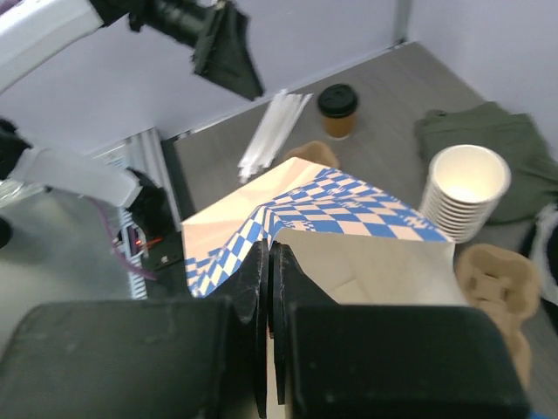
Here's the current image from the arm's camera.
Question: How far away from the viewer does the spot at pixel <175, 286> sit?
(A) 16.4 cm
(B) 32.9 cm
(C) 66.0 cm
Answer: (C) 66.0 cm

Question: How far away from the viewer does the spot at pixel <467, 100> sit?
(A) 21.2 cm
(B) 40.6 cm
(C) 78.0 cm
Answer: (C) 78.0 cm

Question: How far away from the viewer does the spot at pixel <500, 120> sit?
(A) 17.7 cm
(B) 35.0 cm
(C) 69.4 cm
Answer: (C) 69.4 cm

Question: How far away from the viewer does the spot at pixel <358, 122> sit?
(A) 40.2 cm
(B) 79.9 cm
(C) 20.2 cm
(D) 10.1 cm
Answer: (B) 79.9 cm

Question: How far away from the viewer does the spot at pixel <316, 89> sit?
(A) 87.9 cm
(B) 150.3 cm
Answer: (A) 87.9 cm

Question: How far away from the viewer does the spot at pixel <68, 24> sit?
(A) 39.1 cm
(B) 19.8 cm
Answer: (A) 39.1 cm

